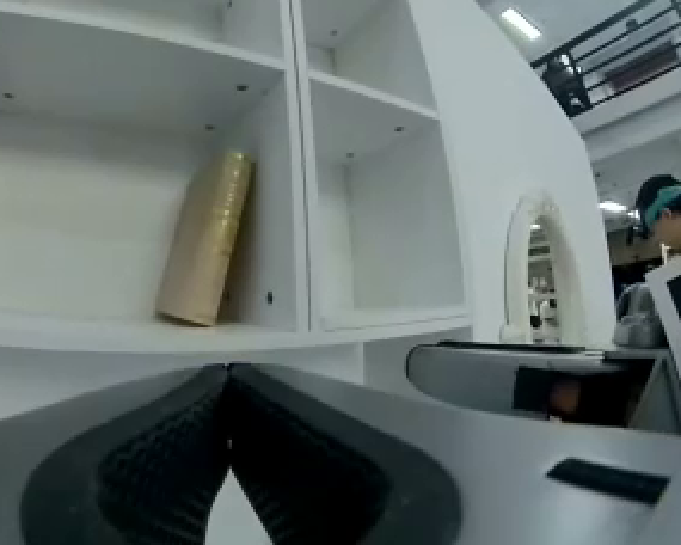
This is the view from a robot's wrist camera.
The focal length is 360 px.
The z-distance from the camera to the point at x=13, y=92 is 30.3 cm.
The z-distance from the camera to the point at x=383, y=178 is 67.6 cm.
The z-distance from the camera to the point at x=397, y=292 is 65.1 cm.
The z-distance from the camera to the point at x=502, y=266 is 128.1 cm.
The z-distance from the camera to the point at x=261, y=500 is 10.6 cm.
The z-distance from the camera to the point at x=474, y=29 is 143.3 cm.
